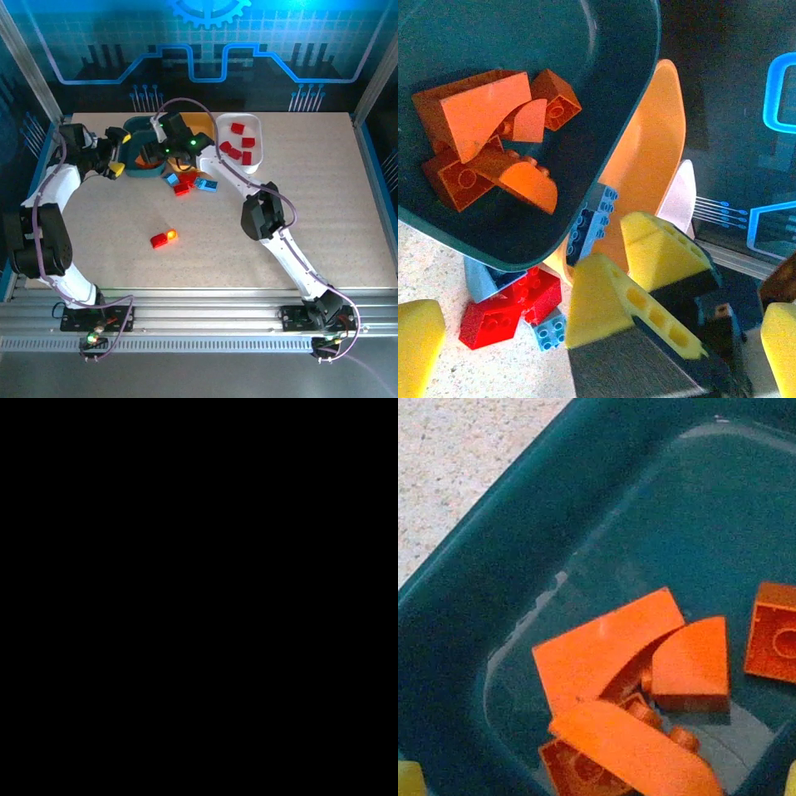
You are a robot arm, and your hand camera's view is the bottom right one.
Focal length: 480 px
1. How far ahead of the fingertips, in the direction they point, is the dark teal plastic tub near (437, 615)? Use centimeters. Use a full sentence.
In the pointing direction, the distance still to close between the jaws and the dark teal plastic tub near (437, 615) is 11.6 cm.
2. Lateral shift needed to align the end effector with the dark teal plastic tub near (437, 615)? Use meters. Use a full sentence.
Taken left-right from the claw, the dark teal plastic tub near (437, 615) is located 0.071 m to the left.
